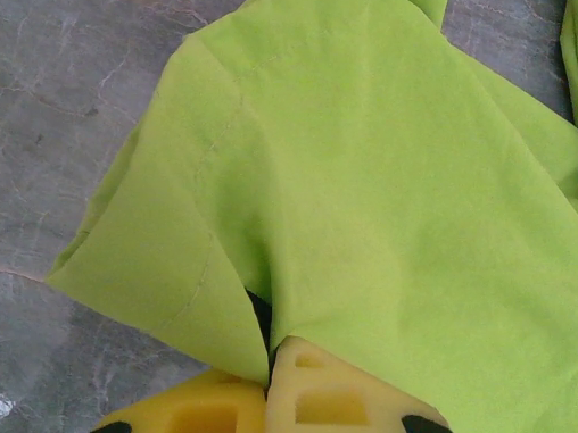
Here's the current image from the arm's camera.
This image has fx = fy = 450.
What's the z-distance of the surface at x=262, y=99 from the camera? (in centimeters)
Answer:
18.0 centimeters
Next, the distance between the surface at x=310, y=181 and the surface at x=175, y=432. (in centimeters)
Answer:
13.5 centimeters
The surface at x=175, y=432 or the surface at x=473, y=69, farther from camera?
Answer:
the surface at x=473, y=69
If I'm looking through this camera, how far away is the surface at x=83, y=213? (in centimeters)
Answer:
17.9 centimeters
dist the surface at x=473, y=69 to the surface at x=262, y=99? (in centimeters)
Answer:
12.8 centimeters
